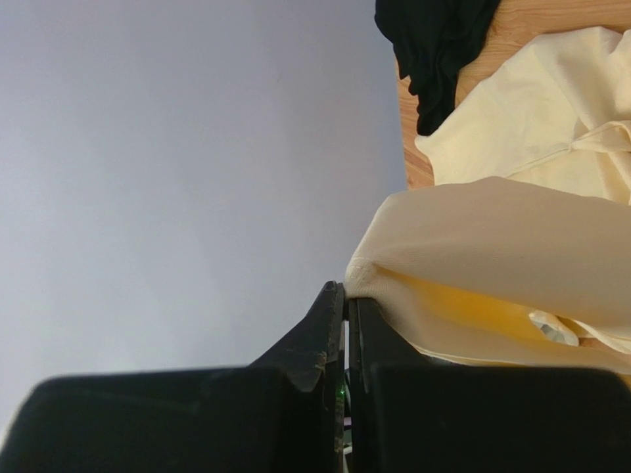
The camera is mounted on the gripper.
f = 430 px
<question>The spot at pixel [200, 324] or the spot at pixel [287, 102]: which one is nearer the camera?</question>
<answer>the spot at pixel [287, 102]</answer>
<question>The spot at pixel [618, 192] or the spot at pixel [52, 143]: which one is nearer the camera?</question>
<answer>the spot at pixel [618, 192]</answer>
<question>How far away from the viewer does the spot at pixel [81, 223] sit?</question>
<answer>approximately 0.794 metres</answer>
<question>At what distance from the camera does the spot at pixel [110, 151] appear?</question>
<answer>approximately 0.756 metres</answer>
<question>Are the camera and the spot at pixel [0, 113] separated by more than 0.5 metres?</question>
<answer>yes</answer>
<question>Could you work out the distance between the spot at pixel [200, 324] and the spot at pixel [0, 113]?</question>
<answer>approximately 0.508 metres</answer>
